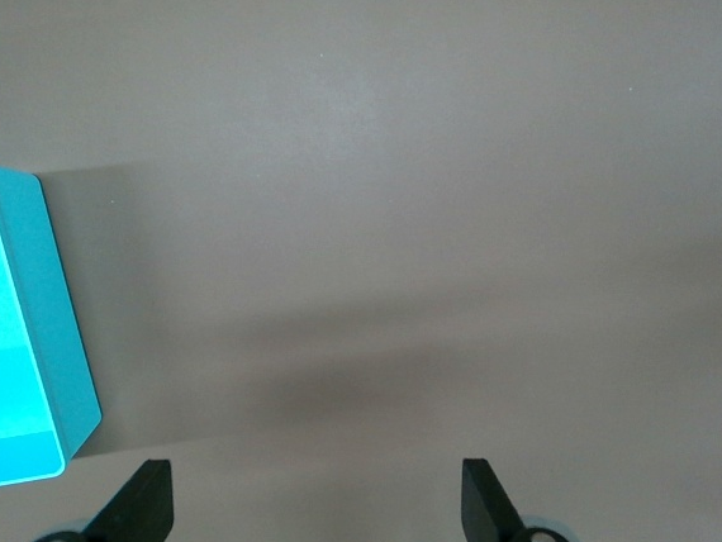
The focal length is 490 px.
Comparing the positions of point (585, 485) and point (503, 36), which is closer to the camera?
point (503, 36)

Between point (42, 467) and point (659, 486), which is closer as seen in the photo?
point (42, 467)

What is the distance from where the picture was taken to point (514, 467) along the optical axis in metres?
0.616

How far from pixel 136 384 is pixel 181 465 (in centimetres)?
11.7

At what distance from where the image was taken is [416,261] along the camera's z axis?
567 mm

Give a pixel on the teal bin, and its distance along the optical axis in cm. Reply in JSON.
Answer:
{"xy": [67, 352], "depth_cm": 52.6}

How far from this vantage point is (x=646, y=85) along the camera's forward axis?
1.791ft

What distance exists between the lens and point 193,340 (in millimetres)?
571

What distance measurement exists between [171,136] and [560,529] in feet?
2.231

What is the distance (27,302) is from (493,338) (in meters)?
0.499

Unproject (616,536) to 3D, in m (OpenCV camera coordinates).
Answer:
(0.335, 0.348, 0.639)

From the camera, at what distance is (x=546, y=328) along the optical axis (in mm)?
587

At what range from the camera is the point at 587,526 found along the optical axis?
24.99 inches

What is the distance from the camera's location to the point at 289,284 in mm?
565

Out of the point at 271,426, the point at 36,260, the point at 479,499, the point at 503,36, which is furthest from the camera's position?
the point at 271,426

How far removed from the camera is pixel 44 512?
23.61 inches

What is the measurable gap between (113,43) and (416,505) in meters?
0.644

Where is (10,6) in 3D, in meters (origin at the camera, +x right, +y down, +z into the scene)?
(-0.364, -0.275, 0.505)
